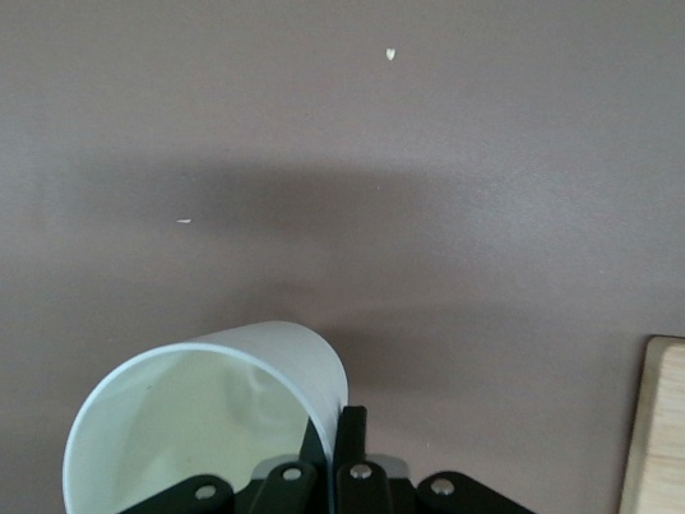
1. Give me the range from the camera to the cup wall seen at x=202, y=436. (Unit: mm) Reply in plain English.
Roughly 199 millimeters from the viewpoint.
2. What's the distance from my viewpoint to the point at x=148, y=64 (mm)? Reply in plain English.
Estimated at 241 millimeters.
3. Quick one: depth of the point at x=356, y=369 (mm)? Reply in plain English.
I'd estimate 243 millimeters.
